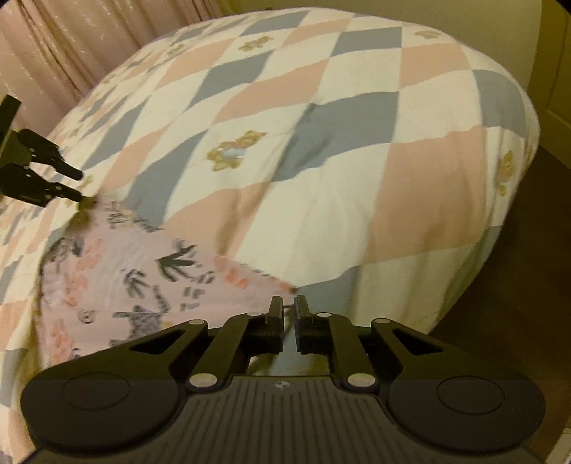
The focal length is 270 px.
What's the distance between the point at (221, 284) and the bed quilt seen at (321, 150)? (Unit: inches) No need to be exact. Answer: Around 7 in.
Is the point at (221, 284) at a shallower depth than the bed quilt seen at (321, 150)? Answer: Yes.
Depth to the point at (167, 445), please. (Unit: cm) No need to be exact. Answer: Around 3 cm.
